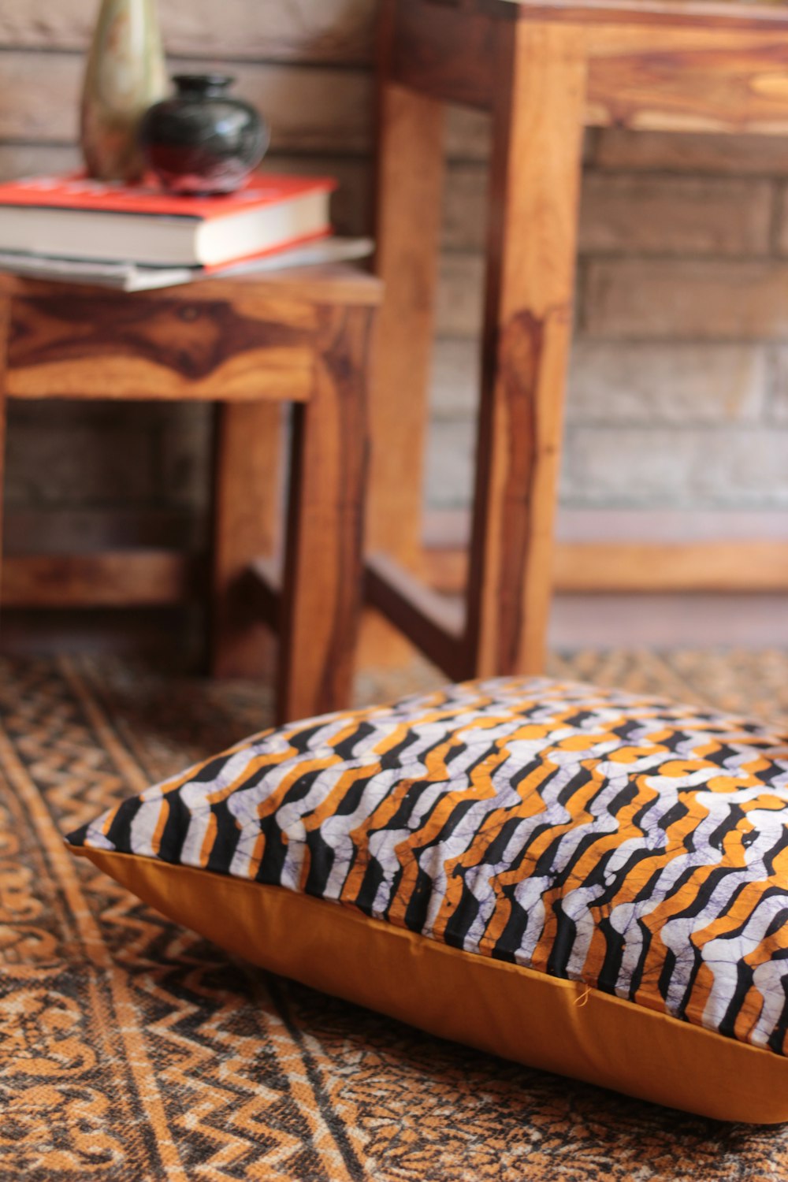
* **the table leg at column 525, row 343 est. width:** 0.06 m
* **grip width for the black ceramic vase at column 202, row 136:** 0.09 m
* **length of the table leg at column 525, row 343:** 0.47 m
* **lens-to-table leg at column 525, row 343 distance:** 1.73 m
